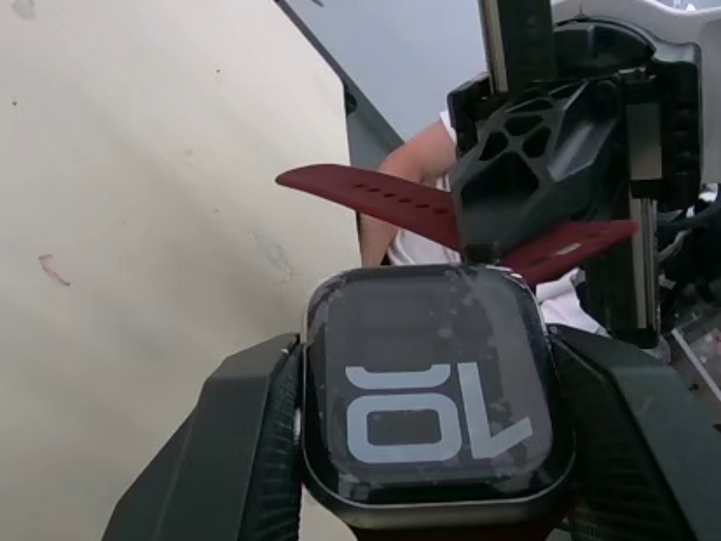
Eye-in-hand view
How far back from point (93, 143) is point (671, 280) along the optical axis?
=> 11.6 cm
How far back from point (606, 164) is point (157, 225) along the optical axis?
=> 7.3 cm
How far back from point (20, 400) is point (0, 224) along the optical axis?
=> 2.5 cm
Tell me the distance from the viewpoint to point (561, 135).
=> 13.9 cm
